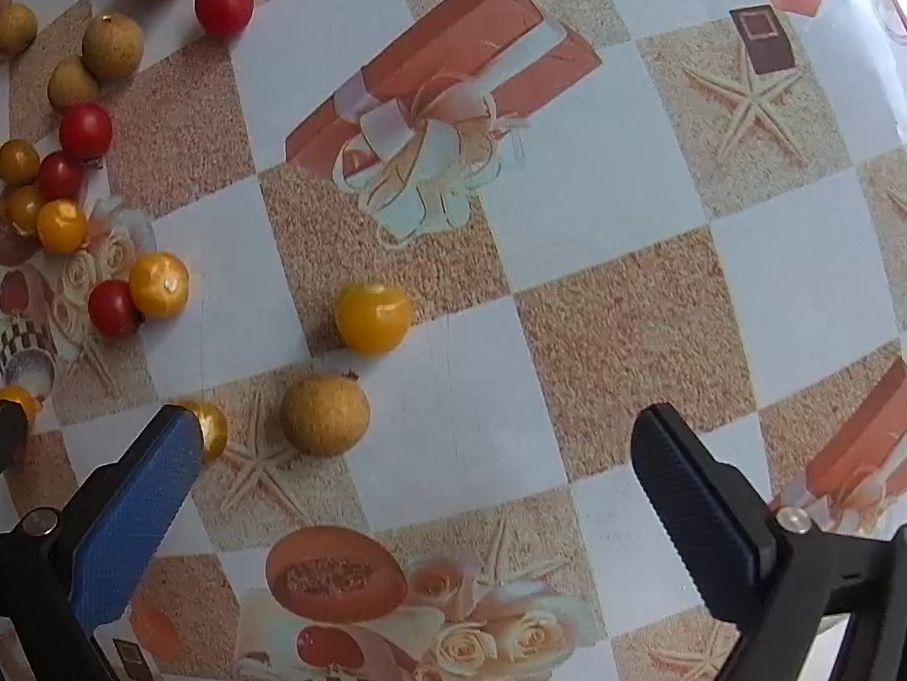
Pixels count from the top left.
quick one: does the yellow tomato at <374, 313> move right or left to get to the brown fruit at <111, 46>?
Left
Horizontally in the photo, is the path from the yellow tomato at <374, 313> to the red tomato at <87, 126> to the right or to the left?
Left
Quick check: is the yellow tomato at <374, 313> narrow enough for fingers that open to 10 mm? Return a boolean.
False
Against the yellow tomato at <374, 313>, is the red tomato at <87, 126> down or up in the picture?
Up
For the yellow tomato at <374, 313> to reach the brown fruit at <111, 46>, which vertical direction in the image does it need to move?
Up
